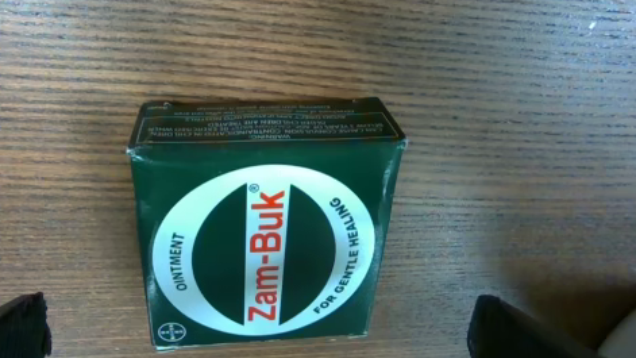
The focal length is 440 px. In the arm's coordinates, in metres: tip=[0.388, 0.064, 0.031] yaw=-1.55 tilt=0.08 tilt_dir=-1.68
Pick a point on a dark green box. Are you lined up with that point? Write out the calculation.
Dark green box: pixel (265, 176)
Where the gripper would land: (253, 264)
Error right in the image: about 0.003 m
Error up in the image: about 0.025 m
Image right, in the arm's axes = (cos(yaw), sin(yaw)) = (cos(-1.55), sin(-1.55)) = (0.021, -1.000)
Image up, in the arm's axes = (-sin(yaw), cos(yaw)) = (1.000, 0.021)
Move = error right * image right + error up * image up = 0.003 * (0.021, -1.000) + 0.025 * (1.000, 0.021) = (0.025, -0.002) m
New position = tip + move = (0.388, 0.064) + (0.025, -0.002) = (0.413, 0.062) m
Distance to move = sqrt(0.025^2 + (-0.002)^2) = 0.025 m
Lined up (within 0.02 m)? 0.025 >= 0.02, so no
